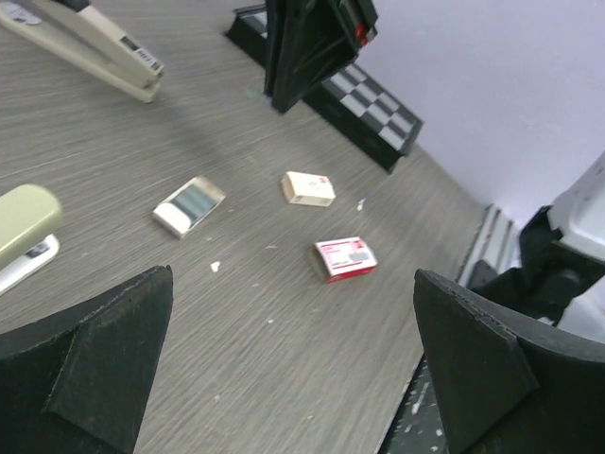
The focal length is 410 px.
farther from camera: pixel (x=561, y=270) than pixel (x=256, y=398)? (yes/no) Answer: Yes
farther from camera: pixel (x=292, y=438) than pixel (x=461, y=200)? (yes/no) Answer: No
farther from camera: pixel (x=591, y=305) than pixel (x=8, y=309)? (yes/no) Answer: Yes
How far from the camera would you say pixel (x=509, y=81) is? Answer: 65.0 cm
